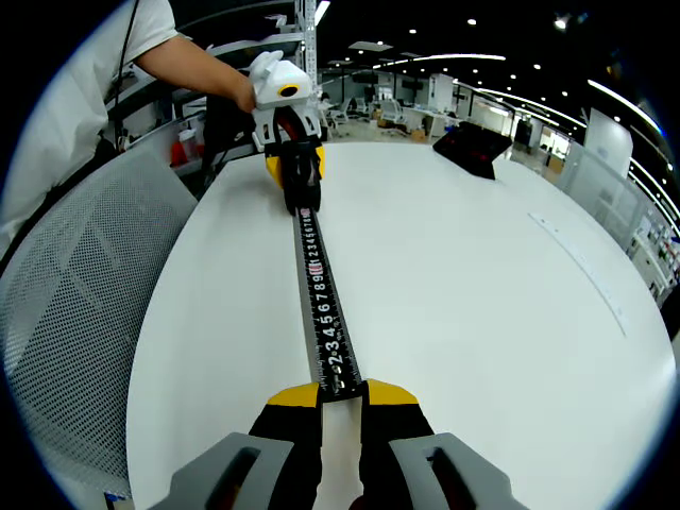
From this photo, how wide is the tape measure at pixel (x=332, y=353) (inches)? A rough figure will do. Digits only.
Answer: 1
